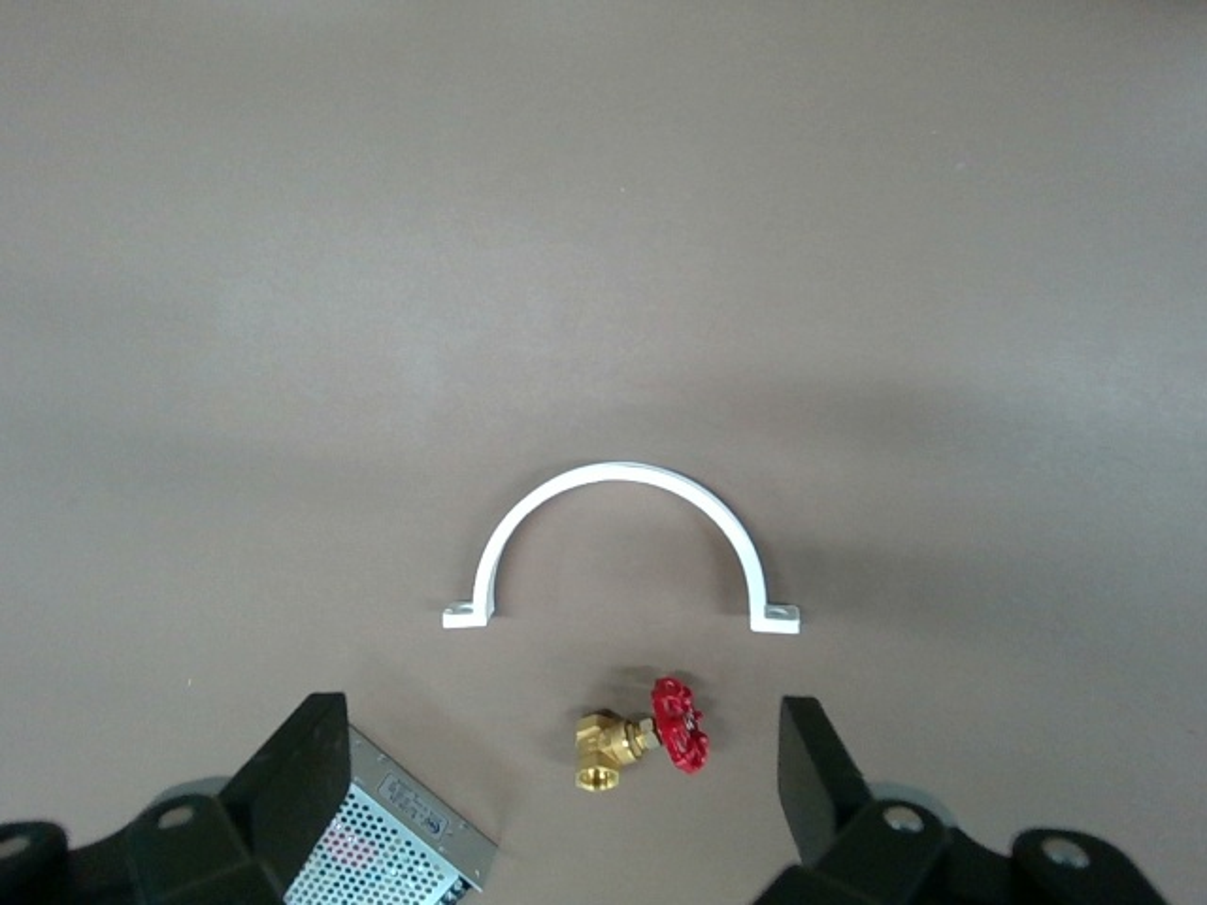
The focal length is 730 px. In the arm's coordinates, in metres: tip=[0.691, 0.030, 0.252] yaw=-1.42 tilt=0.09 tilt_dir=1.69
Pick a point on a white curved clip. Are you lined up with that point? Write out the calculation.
White curved clip: pixel (768, 617)
Where the gripper would land: (633, 530)
Offset right in the picture ≈ 0.074 m
Offset up in the picture ≈ -0.045 m
Picture right, in the arm's axes = (cos(yaw), sin(yaw)) = (cos(-1.42), sin(-1.42)) = (0.150, -0.989)
Picture up, in the arm's axes = (-sin(yaw), cos(yaw)) = (0.989, 0.150)
Move = offset right · picture right + offset up · picture up = 0.074 · (0.150, -0.989) + (-0.045) · (0.989, 0.150) = (-0.033, -0.080) m
Target = tip + move = (0.691, 0.030) + (-0.033, -0.080) = (0.658, -0.050) m
Distance to move = √((-0.033)² + (-0.080)²) = 0.087 m
Lined up (within 0.02 m)? 0.087 ≥ 0.02, so no
